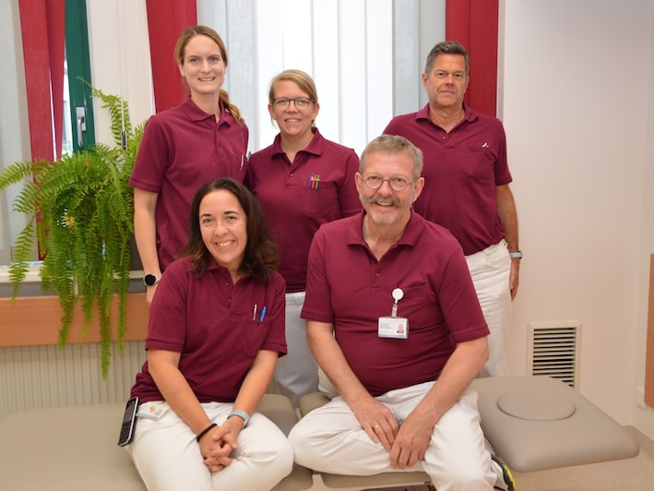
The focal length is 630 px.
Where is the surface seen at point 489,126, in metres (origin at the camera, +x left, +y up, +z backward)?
(-0.70, 0.51, -2.71)

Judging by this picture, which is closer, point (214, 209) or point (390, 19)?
point (214, 209)

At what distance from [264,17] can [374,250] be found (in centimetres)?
148

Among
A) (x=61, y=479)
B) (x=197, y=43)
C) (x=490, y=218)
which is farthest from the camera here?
(x=490, y=218)

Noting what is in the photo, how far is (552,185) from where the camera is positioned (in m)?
3.10

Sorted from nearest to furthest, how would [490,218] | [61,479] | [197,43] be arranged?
[61,479] < [197,43] < [490,218]

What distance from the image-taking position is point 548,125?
306cm

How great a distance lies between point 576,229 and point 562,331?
1.73 feet

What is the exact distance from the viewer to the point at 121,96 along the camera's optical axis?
9.45 ft

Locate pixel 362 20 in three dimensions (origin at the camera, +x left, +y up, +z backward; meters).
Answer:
(-0.17, 1.08, -3.05)

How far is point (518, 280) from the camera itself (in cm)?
306

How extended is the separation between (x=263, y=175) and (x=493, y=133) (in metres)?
1.01

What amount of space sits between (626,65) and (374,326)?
2.00m

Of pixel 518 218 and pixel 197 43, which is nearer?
pixel 197 43

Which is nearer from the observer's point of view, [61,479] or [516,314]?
[61,479]

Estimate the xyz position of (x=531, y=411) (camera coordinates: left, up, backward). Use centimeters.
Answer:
(-67, -55, -207)

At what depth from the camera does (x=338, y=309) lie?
6.84ft

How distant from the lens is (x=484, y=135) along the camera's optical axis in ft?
8.82

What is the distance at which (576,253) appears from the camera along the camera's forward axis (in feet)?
10.4

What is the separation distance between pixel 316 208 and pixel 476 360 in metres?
0.85

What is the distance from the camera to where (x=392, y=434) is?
1.89 meters

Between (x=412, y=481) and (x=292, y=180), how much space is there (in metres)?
1.17

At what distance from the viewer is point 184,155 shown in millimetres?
2305
